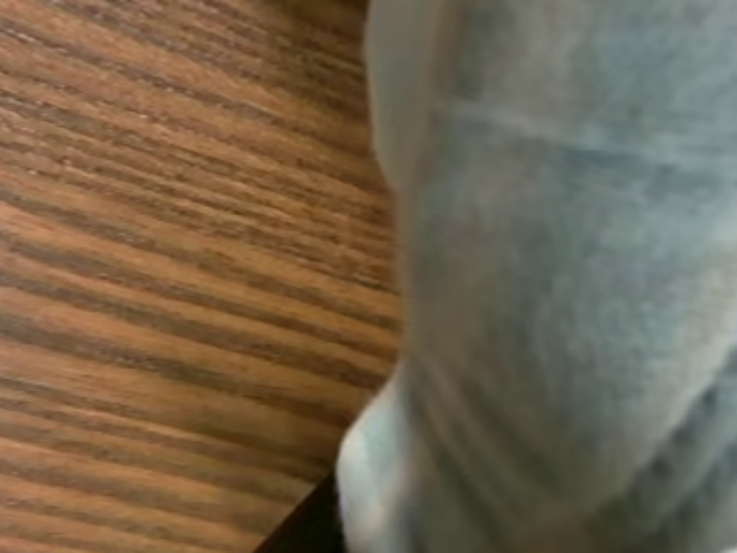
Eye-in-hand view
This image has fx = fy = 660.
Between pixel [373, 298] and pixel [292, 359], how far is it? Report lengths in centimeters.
approximately 1.4 centimeters

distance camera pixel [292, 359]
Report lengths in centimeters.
approximately 8.4 centimeters

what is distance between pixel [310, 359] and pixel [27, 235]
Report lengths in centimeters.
approximately 3.3 centimeters

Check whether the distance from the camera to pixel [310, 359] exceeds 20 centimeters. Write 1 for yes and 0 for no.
0

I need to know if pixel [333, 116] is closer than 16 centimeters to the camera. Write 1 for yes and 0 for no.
1

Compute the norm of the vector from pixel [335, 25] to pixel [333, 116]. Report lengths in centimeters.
approximately 0.9 centimeters

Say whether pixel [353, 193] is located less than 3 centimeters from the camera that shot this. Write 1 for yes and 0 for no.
0

